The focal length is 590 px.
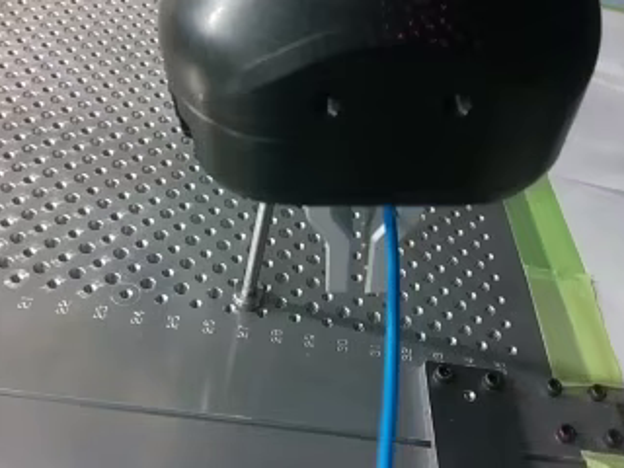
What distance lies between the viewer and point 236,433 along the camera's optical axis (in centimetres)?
29.8

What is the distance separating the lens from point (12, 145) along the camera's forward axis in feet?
1.340

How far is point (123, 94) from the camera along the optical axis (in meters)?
0.473

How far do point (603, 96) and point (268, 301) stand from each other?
0.509 m

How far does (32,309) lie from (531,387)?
292 mm

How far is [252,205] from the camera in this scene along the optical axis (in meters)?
0.416

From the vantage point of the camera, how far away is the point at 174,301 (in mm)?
347

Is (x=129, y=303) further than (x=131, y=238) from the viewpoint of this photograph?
No

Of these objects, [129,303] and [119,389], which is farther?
[129,303]

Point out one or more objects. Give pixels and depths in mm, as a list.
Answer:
- upright post [254, 250]: 326 mm

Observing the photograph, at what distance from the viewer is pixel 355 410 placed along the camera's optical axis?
32.2cm

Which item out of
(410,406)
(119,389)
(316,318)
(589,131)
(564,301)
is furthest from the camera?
(589,131)

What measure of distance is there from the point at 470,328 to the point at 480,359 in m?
0.023

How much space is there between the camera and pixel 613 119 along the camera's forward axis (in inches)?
25.08

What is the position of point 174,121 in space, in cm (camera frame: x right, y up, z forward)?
(-10.6, 8.7, 46.2)

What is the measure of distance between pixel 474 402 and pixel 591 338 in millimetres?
114

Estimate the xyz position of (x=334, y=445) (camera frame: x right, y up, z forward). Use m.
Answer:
(0.012, -0.110, 0.305)

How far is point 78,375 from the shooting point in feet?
0.995
